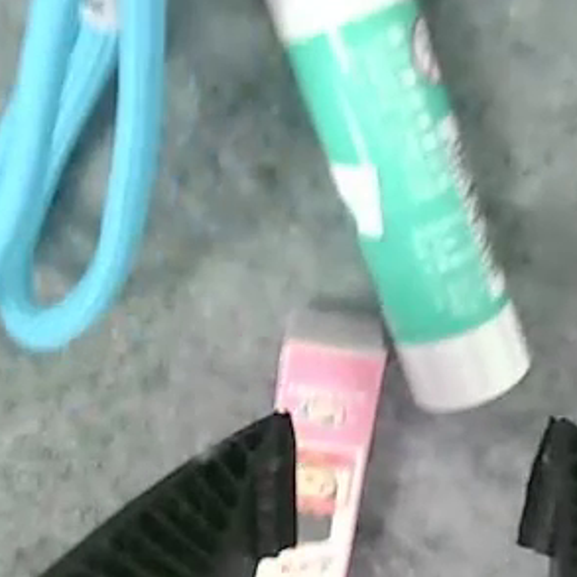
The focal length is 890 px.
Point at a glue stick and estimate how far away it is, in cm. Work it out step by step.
Location: (383, 128)
Endpoints: (322, 144), (448, 104)
Size in pixels = sqrt((448 - 322)^2 + (144 - 104)^2) = 132 px
True size ≈ 2.0 cm
Depth = focal length * true size / size in pixels = 890 * 2.0 / 132 = 13.5 cm
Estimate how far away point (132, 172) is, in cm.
12.6
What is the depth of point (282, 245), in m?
0.153
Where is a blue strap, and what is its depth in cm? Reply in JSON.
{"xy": [54, 128], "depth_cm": 12.6}
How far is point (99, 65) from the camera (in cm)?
13.8
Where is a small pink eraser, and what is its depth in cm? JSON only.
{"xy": [316, 505], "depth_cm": 15.4}
